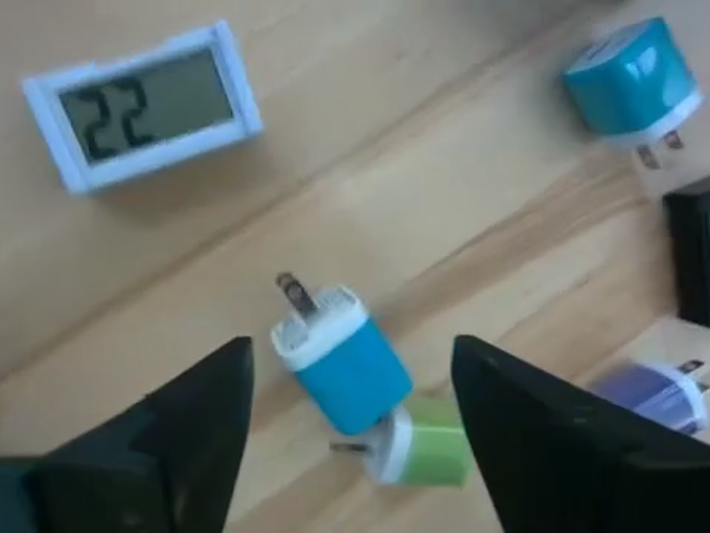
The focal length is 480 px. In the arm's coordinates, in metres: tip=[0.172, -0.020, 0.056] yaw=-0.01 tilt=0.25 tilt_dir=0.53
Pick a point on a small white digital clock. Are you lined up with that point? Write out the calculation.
Small white digital clock: at (144, 102)
Spot straight below the gripper: (298, 281)
Error right in the image ~ -0.050 m
Error up in the image ~ 0.061 m
Image right, in the arm's axes = (cos(yaw), sin(yaw)) = (cos(-0.01), sin(-0.01)) = (1.000, -0.010)
Image up, in the arm's axes = (-sin(yaw), cos(yaw)) = (0.010, 1.000)
Move = error right * image right + error up * image up = -0.050 * (1.000, -0.010) + 0.061 * (0.010, 1.000) = (-0.049, 0.061) m
Target = tip + move = (0.172, -0.020) + (-0.049, 0.061) = (0.123, 0.041) m
Distance to move = sqrt((-0.049)**2 + 0.061**2) = 0.078 m
Lined up (within 0.02 m)? 0.078 >= 0.02, so no
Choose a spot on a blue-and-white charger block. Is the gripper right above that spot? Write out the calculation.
Blue-and-white charger block: at (339, 360)
Spot straight below the gripper: (298, 281)
Error right in the image ~ 0.008 m
Error up in the image ~ -0.021 m
Image right, in the arm's axes = (cos(yaw), sin(yaw)) = (cos(-0.01), sin(-0.01)) = (1.000, -0.010)
Image up, in the arm's axes = (-sin(yaw), cos(yaw)) = (0.010, 1.000)
Move = error right * image right + error up * image up = 0.008 * (1.000, -0.010) + (-0.021) * (0.010, 1.000) = (0.008, -0.021) m
Target = tip + move = (0.172, -0.020) + (0.008, -0.021) = (0.180, -0.041) m
Distance to move = sqrt(0.008**2 + (-0.021)**2) = 0.022 m
Lined up (within 0.02 m)? 0.022 >= 0.02, so no
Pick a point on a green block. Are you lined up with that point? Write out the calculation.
Green block: at (422, 447)
Spot straight below the gripper: (298, 281)
Error right in the image ~ 0.042 m
Error up in the image ~ -0.061 m
Image right, in the arm's axes = (cos(yaw), sin(yaw)) = (cos(-0.01), sin(-0.01)) = (1.000, -0.010)
Image up, in the arm's axes = (-sin(yaw), cos(yaw)) = (0.010, 1.000)
Move = error right * image right + error up * image up = 0.042 * (1.000, -0.010) + (-0.061) * (0.010, 1.000) = (0.041, -0.061) m
Target = tip + move = (0.172, -0.020) + (0.041, -0.061) = (0.213, -0.081) m
Distance to move = sqrt(0.041**2 + (-0.061)**2) = 0.073 m
Lined up (within 0.02 m)? 0.073 >= 0.02, so no
